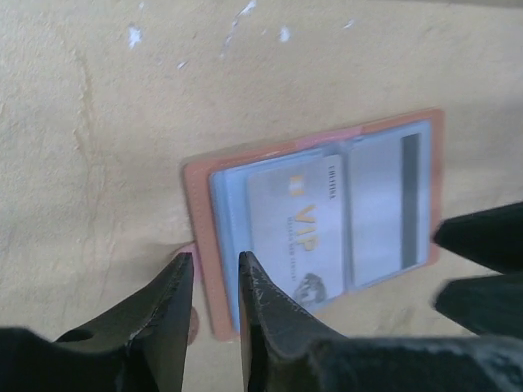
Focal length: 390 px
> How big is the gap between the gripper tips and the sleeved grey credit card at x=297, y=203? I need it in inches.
3.2
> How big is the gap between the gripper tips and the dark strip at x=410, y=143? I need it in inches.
5.9
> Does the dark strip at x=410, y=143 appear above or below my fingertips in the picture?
above
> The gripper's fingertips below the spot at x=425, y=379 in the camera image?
no
